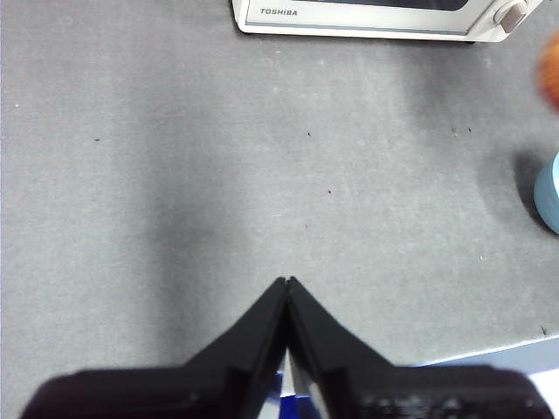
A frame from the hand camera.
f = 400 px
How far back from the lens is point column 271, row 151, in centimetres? 42.7 cm
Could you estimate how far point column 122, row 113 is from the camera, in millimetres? 403 mm
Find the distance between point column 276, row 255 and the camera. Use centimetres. 38.9 cm
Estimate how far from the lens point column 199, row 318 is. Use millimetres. 352 mm
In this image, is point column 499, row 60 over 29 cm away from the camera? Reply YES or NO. YES
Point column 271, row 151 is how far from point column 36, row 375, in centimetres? 28.8 cm
